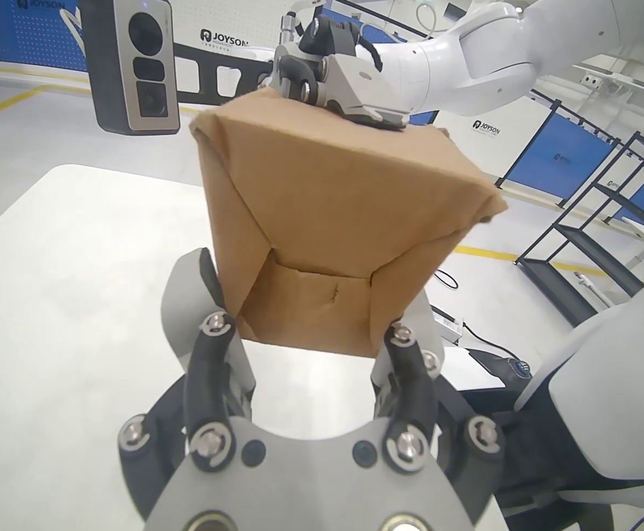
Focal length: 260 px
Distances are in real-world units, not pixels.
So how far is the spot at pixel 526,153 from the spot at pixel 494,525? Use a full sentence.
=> The Euclidean distance from the spot at pixel 526,153 to the spot at pixel 494,525 measures 424.6 cm.
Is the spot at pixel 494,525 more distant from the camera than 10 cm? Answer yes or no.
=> yes
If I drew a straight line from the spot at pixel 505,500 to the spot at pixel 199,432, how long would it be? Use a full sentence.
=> The spot at pixel 505,500 and the spot at pixel 199,432 are 79.7 cm apart.
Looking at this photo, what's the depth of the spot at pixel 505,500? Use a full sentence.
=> The spot at pixel 505,500 lies at roughly 52.8 cm from the camera.
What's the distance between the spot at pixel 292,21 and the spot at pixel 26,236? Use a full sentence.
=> Measured point to point, the spot at pixel 292,21 and the spot at pixel 26,236 are 39.5 cm apart.
